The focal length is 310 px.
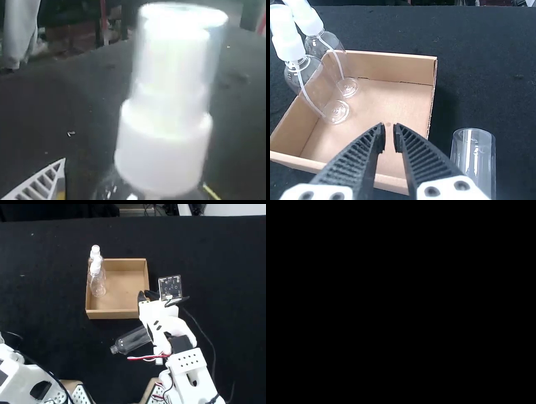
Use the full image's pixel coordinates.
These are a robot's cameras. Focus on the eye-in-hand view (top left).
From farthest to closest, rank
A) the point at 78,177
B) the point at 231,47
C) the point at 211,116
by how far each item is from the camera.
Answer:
the point at 231,47 → the point at 211,116 → the point at 78,177

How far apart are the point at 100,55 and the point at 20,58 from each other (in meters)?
1.431

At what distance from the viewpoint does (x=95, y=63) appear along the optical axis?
1.229ft

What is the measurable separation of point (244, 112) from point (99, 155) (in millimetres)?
143

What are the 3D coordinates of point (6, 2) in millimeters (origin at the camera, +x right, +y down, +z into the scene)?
(-648, -500, 1555)

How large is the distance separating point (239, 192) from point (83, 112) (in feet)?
0.478

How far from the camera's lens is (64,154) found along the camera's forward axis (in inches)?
9.31

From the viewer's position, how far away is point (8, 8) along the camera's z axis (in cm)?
155.0

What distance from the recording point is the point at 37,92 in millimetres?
312

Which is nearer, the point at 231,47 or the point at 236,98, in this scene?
the point at 236,98

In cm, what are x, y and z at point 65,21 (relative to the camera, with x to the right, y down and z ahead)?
(-41.3, -47.5, 186.6)

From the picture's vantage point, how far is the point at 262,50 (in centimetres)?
41.7

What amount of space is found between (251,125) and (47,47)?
195.0 cm

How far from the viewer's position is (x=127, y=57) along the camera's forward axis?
0.392 m

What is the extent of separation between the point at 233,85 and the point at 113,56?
14.7cm

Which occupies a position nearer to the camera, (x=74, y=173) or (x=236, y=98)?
(x=74, y=173)

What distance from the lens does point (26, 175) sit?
21.6cm

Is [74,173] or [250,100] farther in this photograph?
[250,100]

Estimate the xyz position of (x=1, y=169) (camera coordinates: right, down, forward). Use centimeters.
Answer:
(-9.7, 5.1, 22.0)

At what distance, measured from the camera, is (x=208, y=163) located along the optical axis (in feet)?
0.772

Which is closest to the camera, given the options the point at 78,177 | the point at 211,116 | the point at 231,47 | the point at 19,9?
the point at 78,177

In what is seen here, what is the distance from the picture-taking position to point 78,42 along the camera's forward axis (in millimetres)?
2188

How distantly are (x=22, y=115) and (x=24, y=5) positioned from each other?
1.457 metres
